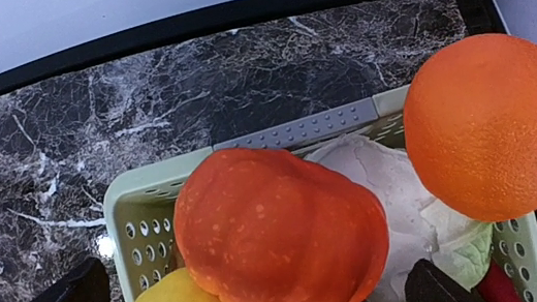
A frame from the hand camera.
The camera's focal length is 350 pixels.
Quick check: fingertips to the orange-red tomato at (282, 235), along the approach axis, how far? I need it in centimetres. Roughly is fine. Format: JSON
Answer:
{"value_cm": 1}
